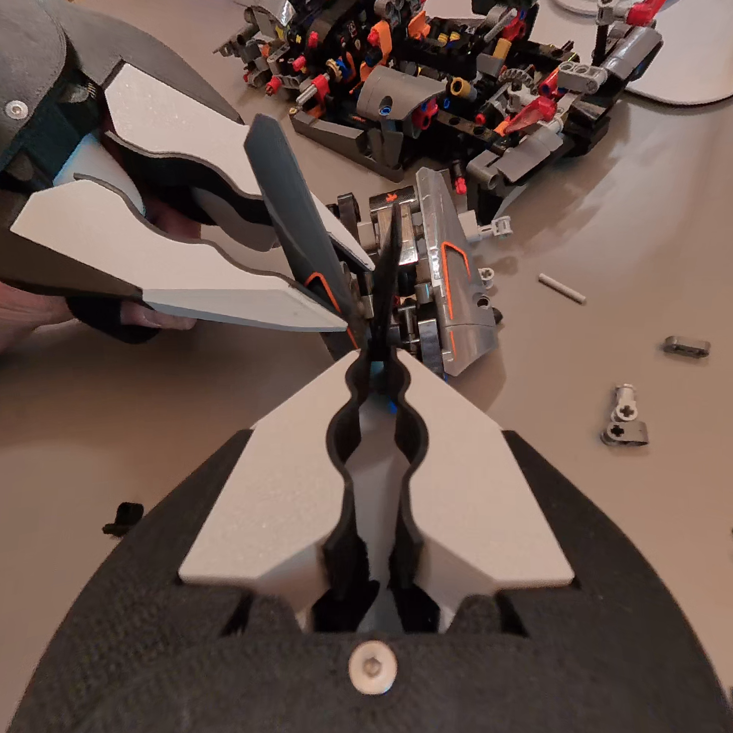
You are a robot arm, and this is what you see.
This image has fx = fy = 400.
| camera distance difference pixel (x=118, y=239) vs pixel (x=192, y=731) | 87 millimetres |
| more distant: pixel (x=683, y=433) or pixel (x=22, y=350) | Pixel (x=22, y=350) |
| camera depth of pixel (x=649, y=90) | 227 millimetres |
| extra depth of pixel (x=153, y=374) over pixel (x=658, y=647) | 176 millimetres |
